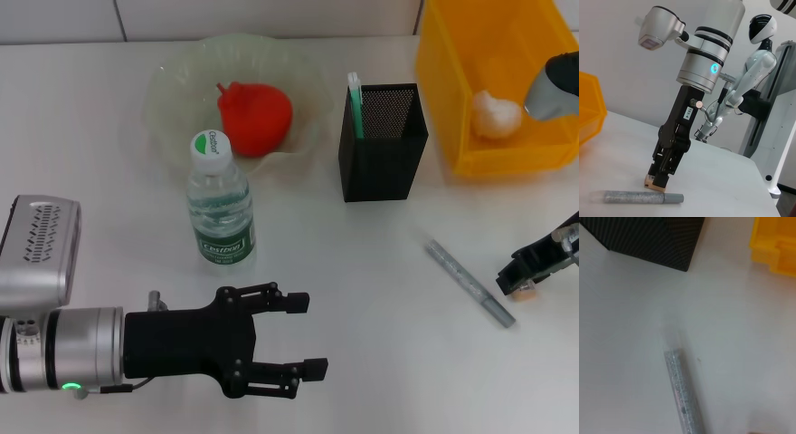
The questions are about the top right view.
depth of the small tan eraser at pixel (650, 181) = 40.3 cm.
point (722, 169) depth estimate = 59.1 cm.
point (685, 164) camera depth = 54.6 cm.
point (791, 26) distance from viewpoint = 238.1 cm.
distance from camera to point (611, 25) = 75.3 cm.
